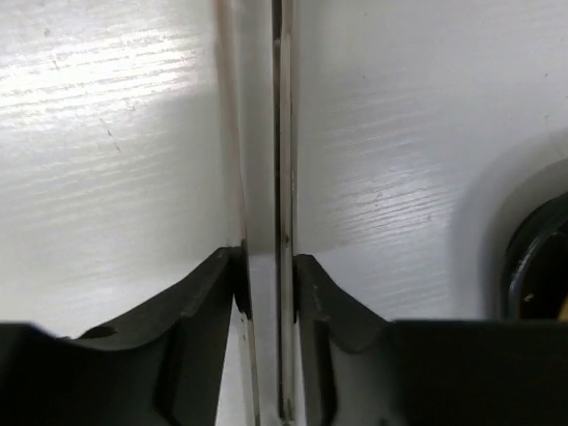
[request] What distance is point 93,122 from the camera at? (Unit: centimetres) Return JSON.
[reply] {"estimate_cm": 12.9}
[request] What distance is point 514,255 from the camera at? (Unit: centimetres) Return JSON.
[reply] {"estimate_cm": 15.0}
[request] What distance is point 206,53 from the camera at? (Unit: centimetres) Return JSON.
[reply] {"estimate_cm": 12.5}
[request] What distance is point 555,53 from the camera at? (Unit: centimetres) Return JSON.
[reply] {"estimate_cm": 13.8}
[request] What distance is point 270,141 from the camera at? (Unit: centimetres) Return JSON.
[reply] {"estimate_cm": 13.7}
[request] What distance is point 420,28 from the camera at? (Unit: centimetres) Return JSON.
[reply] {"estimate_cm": 13.0}
